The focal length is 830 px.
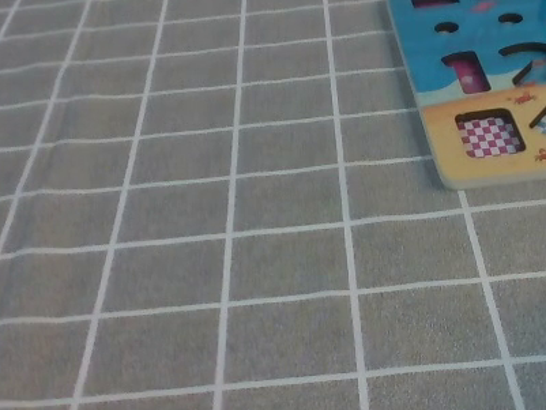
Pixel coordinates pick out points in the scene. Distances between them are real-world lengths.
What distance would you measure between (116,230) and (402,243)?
12.0 cm

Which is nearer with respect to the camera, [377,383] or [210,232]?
[377,383]

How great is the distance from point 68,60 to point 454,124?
231mm

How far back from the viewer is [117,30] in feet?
1.64

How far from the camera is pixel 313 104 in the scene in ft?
1.33

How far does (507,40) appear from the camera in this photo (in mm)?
412

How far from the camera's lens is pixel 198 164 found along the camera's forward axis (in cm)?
38.0

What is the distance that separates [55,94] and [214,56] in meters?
0.09

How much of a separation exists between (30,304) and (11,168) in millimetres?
101

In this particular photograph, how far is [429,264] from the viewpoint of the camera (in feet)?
1.00

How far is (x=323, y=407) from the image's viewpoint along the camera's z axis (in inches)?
10.27

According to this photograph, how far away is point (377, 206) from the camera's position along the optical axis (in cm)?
33.5

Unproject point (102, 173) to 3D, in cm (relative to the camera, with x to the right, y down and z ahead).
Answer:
(-7.8, -1.4, 38.6)

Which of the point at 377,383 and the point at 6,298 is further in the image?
the point at 6,298

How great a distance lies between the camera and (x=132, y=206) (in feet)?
1.19

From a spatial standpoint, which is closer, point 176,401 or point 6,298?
point 176,401

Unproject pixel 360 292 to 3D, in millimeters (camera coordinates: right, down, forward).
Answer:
(32, 32, 299)
